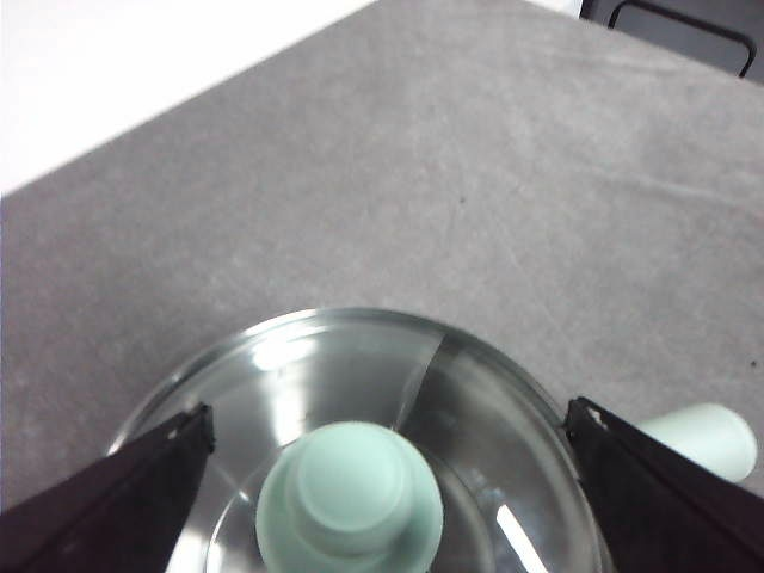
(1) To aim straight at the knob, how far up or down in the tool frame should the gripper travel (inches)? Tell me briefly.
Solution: 0.9 inches down in the tool frame.
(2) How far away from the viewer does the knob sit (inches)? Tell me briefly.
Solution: Roughly 5.1 inches from the viewpoint.
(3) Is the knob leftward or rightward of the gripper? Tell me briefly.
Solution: It's left for the knob.
